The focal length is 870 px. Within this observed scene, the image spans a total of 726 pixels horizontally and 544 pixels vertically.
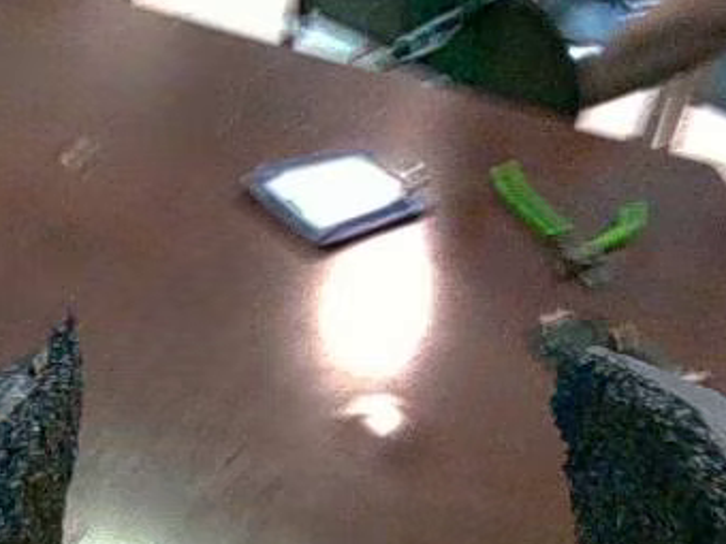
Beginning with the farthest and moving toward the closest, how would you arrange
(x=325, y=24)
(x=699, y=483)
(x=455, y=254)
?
(x=325, y=24) → (x=455, y=254) → (x=699, y=483)

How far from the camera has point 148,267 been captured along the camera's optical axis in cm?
42.5

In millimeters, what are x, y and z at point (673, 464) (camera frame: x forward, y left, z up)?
(89, -30, -19)

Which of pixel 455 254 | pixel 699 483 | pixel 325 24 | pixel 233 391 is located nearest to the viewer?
pixel 699 483

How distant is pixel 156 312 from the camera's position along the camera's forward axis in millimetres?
396

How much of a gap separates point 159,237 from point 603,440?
375 millimetres

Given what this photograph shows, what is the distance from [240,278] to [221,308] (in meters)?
0.031

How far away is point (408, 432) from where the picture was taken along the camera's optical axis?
0.382 metres

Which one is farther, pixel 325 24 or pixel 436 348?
pixel 325 24

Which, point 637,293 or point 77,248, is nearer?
point 77,248

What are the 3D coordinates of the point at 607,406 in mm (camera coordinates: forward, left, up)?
(104, -28, -15)

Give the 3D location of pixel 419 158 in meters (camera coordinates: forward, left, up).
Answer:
(0.637, -0.039, 0.082)

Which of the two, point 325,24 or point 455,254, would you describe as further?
point 325,24

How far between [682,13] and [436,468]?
3.210 feet

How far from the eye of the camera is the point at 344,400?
1.270 feet

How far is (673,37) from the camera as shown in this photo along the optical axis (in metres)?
1.171

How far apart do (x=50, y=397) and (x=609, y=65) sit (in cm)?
115.3

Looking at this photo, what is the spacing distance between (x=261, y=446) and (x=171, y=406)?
0.040 m

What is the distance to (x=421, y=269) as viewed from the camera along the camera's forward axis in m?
0.505

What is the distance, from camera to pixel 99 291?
39.6cm

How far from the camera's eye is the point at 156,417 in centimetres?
33.9

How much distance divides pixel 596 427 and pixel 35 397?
0.065 m

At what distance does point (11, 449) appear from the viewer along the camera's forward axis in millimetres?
82
